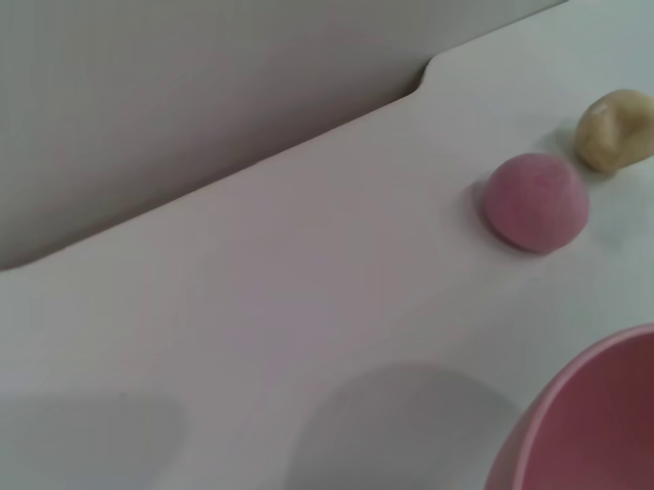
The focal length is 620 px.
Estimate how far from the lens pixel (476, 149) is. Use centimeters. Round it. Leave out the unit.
45

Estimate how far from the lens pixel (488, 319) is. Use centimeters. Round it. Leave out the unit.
36

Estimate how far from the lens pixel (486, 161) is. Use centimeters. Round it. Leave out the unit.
45

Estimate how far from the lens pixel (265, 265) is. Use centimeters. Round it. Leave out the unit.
35

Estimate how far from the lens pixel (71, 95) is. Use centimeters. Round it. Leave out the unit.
29

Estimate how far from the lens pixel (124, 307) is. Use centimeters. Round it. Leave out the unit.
32

